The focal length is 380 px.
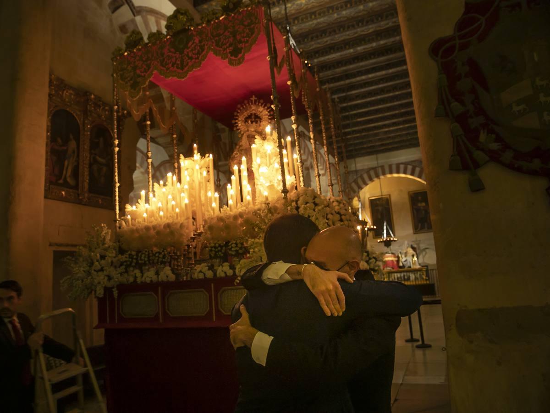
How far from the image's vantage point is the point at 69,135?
6426mm

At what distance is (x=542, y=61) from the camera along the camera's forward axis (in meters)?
2.57

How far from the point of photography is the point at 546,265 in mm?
2428

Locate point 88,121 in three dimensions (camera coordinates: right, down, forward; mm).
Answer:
(-3439, -1556, 6787)

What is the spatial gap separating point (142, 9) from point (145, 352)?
7107mm

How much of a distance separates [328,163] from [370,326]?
183 inches

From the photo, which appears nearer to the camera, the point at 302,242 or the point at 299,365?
the point at 299,365

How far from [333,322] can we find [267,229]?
400 millimetres

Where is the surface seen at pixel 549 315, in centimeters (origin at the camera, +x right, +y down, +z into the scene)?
(171, 68, 240)

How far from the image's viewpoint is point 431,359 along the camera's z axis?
4.85 meters

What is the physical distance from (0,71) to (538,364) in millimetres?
6769

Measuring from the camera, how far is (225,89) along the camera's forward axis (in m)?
6.12

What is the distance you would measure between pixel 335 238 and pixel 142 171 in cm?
1259

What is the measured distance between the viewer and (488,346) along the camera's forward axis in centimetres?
249

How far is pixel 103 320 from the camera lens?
387 cm

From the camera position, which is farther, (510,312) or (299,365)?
(510,312)

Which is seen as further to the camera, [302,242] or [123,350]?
[123,350]

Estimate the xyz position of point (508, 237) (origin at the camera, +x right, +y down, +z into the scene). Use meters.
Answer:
(1.52, 0.20, 2.51)

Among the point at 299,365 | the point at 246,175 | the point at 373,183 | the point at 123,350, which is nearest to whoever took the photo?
the point at 299,365

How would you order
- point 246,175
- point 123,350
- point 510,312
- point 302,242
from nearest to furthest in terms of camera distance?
point 302,242 → point 510,312 → point 123,350 → point 246,175

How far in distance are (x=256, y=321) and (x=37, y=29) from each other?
19.9 ft

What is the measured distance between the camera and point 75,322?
3012 millimetres

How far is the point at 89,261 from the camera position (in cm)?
390
